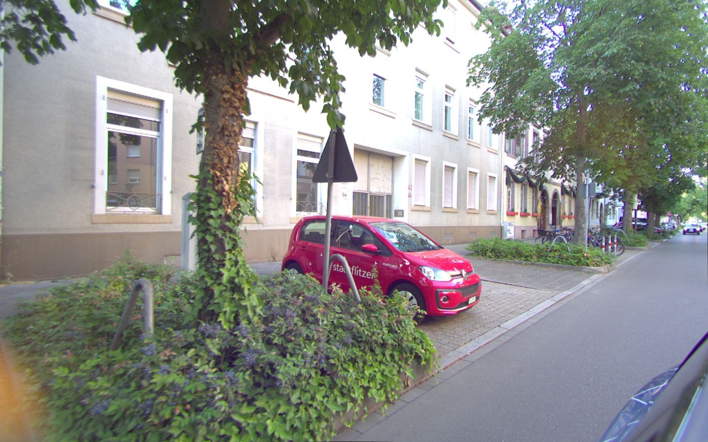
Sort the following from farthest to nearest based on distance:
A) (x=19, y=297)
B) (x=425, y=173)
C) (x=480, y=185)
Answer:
1. (x=480, y=185)
2. (x=425, y=173)
3. (x=19, y=297)

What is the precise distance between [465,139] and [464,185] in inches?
87.1

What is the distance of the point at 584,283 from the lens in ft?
28.5

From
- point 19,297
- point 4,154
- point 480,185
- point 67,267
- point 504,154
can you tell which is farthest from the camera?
point 504,154

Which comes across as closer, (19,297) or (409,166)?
(19,297)

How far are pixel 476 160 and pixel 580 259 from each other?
933 cm

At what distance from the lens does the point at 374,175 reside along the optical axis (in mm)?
14289

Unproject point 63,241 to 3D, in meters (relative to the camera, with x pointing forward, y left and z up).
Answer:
(6.80, 5.30, -0.43)

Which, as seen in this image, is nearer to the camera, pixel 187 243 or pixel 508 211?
pixel 187 243

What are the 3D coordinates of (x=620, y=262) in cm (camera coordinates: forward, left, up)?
(1333, -988, -159)

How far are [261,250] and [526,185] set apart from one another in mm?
21630

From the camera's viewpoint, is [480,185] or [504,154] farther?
[504,154]

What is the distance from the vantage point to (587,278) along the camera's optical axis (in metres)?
9.47

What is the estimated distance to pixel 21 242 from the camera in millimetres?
6360

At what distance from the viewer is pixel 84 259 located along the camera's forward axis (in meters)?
7.05

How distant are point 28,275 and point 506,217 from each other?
2213 centimetres

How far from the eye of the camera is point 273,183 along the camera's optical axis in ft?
33.4

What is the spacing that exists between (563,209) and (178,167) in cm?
3253

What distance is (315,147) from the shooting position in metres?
11.5

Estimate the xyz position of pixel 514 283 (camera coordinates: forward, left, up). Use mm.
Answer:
(8475, -3826, -1482)

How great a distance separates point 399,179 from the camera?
15.0 metres

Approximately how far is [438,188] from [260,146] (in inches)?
366

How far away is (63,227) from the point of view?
270 inches
